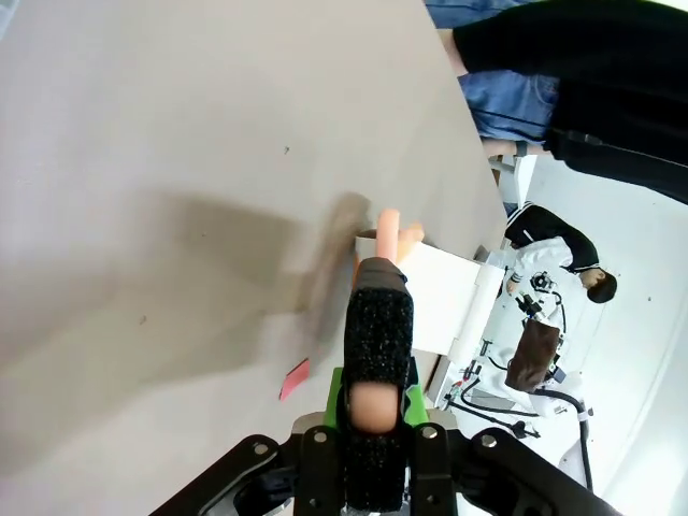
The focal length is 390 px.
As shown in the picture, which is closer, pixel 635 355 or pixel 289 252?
pixel 289 252

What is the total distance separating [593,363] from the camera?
3.259 meters

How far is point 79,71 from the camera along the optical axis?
8.1cm

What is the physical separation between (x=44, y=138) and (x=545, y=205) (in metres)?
4.207

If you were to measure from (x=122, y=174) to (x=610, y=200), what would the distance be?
4.266m

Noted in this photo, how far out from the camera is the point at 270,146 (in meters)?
0.163

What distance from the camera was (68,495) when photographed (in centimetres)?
11.4

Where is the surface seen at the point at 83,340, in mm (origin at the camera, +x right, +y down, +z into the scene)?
(-90, 26, 112)

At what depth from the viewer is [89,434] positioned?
12.2 cm

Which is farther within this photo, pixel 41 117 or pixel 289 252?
pixel 289 252

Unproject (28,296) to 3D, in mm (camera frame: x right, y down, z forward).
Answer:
(-95, 10, 90)

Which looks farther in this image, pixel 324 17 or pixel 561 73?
pixel 561 73

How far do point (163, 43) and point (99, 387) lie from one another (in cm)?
12.4

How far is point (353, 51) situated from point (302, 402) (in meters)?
0.239

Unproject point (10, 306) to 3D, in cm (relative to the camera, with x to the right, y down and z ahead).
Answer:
(-9.9, 1.3, 8.5)

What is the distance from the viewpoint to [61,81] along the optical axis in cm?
7.8

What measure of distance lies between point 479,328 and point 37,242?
37.5cm

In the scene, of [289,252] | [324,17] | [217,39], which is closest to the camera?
[217,39]

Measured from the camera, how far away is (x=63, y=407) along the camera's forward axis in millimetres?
109

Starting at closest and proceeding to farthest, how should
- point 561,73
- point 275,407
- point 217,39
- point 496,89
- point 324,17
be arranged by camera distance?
point 217,39 → point 324,17 → point 275,407 → point 561,73 → point 496,89

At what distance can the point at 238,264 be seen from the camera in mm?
172

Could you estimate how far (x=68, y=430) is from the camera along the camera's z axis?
0.367 ft

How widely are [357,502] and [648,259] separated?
424.1cm
